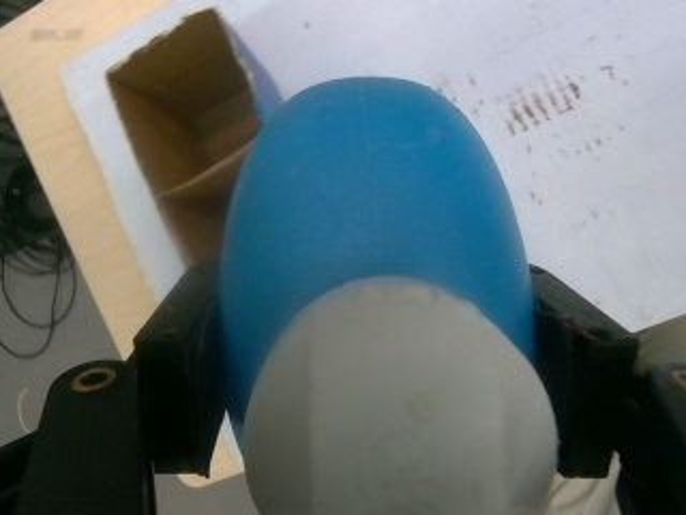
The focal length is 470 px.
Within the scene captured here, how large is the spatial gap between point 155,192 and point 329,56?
0.23 meters

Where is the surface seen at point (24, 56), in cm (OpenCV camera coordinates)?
(-36.8, -23.2, 51.5)

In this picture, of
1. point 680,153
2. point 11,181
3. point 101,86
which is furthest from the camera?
point 11,181

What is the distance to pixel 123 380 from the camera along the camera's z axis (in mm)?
68

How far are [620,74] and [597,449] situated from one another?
473 millimetres

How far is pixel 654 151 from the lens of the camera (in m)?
0.45

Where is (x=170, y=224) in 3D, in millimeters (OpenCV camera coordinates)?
(-129, -25, 340)

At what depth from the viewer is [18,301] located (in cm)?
134.7

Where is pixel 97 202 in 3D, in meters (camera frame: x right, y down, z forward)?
(-0.290, -0.065, 0.533)

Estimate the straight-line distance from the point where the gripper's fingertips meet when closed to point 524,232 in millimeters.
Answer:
397

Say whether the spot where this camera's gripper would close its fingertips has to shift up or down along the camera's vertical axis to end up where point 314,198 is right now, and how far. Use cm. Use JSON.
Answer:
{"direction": "up", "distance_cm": 1.7}

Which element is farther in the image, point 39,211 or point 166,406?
point 39,211

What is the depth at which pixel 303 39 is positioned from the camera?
0.47 m

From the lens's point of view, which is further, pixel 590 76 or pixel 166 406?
pixel 590 76

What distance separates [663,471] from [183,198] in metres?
0.35

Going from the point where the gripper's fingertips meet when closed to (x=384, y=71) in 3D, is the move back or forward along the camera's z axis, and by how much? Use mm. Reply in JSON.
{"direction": "forward", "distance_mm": 350}

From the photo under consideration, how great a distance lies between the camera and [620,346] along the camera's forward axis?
0.07 metres

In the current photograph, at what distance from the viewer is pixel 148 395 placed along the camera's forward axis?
0.07m

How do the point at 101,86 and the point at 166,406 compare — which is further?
the point at 101,86

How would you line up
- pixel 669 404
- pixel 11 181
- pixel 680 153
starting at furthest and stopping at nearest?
pixel 11 181 > pixel 680 153 > pixel 669 404

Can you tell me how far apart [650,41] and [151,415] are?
0.54m

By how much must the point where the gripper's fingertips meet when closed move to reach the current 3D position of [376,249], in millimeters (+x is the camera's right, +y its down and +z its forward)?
(2, -9, -40)

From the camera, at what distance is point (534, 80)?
1.490ft

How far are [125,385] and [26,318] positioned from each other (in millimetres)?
1596

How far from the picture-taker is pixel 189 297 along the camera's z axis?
8.5 cm

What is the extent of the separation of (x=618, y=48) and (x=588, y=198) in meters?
0.14

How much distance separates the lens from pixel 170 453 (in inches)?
2.93
